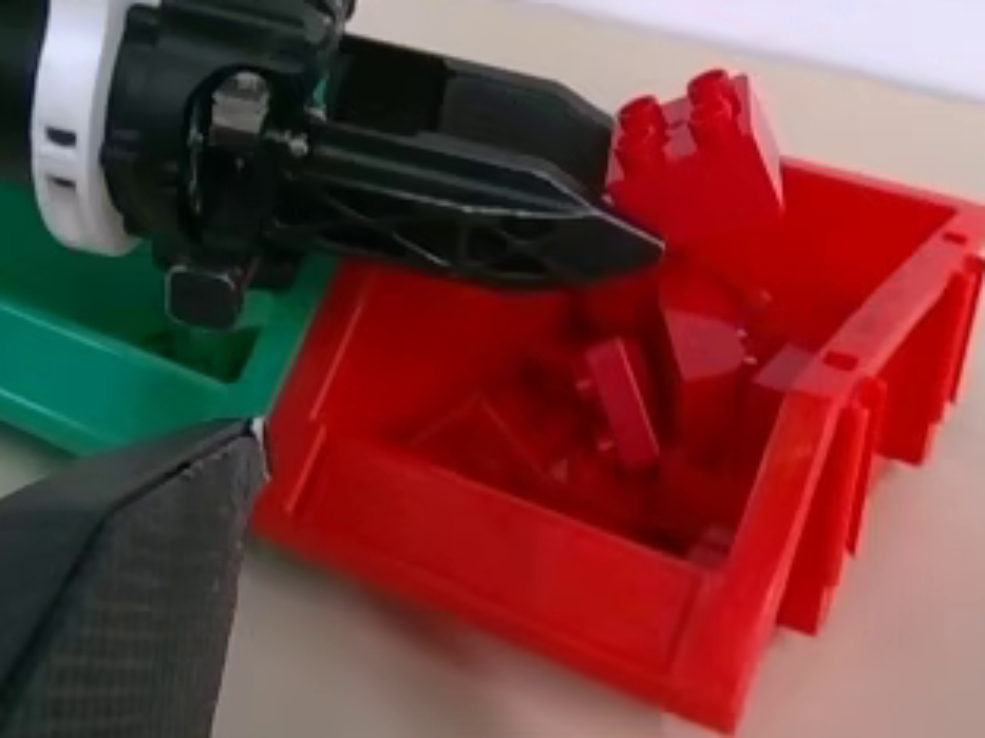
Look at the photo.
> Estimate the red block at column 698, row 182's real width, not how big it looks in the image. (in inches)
Somewhere near 1.4 inches.
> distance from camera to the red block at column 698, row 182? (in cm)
The camera is 25.2 centimeters from the red block at column 698, row 182.
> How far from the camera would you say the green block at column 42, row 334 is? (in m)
Its depth is about 0.306 meters.
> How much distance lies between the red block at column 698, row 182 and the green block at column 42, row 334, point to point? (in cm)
approx 17.0 centimeters
